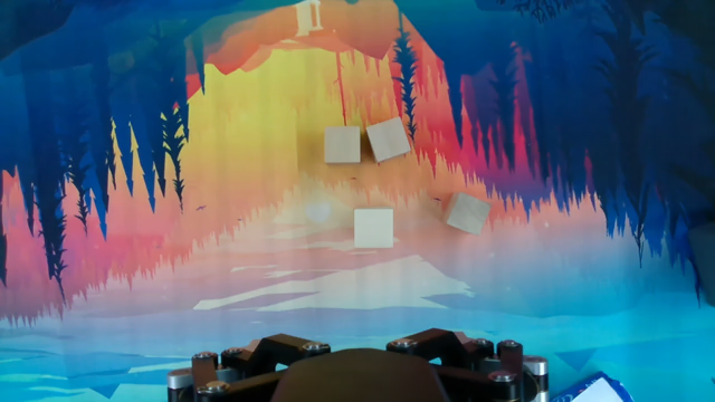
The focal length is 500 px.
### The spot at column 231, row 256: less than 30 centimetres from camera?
Nope.

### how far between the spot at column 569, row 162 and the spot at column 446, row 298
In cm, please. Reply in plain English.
The spot at column 446, row 298 lies at a distance from the spot at column 569, row 162 of about 16 centimetres.

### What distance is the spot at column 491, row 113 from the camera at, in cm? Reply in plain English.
Looking through the camera, the spot at column 491, row 113 is about 45 centimetres away.

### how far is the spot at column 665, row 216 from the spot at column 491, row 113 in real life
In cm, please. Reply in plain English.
The straight-line distance between the spot at column 491, row 113 and the spot at column 665, row 216 is 18 centimetres.

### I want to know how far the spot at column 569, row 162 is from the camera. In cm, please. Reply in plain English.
The depth at the spot at column 569, row 162 is 45 centimetres.

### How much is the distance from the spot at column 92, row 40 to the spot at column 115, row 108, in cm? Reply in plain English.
The 3D distance between the spot at column 92, row 40 and the spot at column 115, row 108 comes to 6 centimetres.

